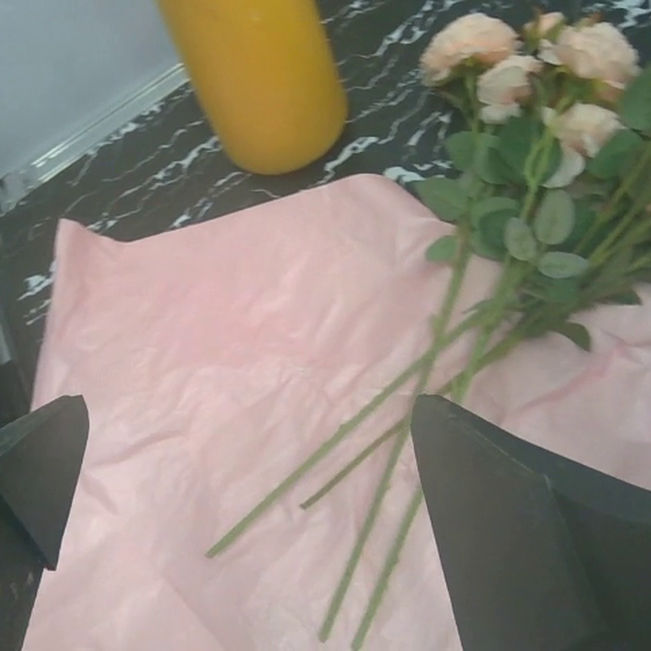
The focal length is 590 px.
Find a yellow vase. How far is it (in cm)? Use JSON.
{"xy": [252, 46], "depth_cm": 41.5}
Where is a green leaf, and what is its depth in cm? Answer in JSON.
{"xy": [648, 98], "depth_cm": 38.3}
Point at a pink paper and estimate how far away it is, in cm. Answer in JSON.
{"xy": [236, 324], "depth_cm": 49.2}
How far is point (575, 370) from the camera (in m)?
0.378
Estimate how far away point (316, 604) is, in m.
0.388
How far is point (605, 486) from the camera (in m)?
0.084
